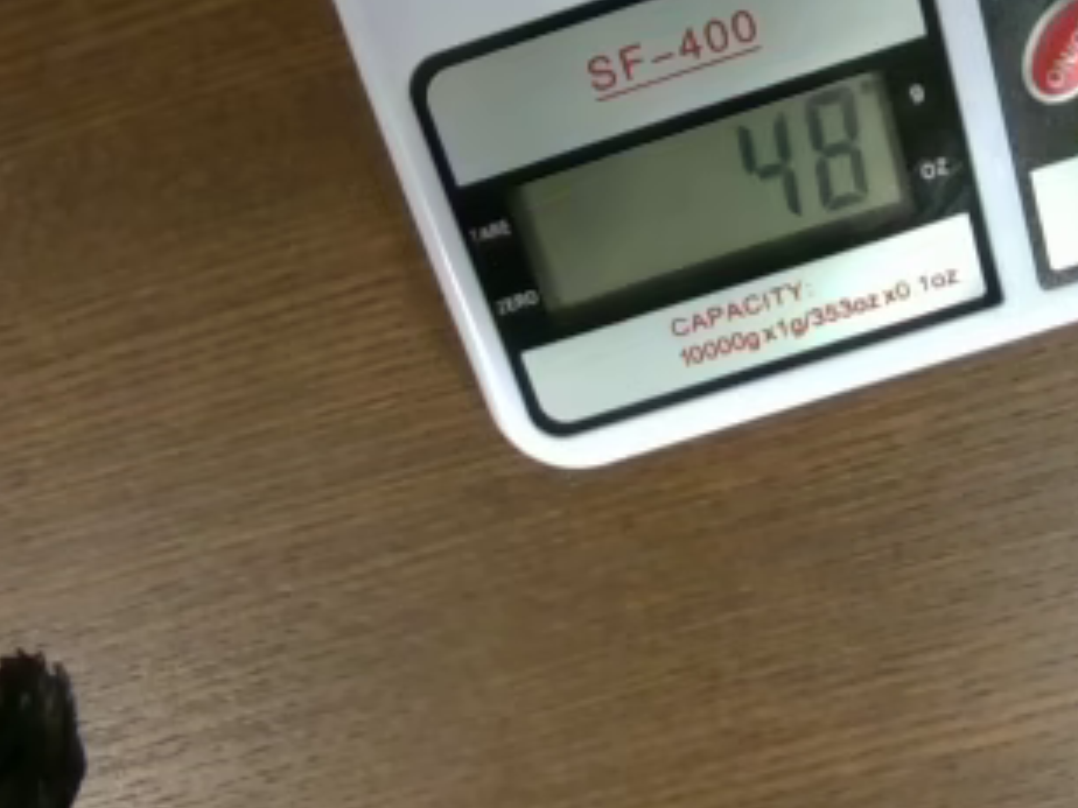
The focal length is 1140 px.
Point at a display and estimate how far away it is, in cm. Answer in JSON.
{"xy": [785, 169], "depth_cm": 15.3}
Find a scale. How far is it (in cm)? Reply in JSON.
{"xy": [911, 29], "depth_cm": 14.8}
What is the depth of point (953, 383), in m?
0.178
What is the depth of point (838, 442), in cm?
18.0
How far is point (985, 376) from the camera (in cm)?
17.8
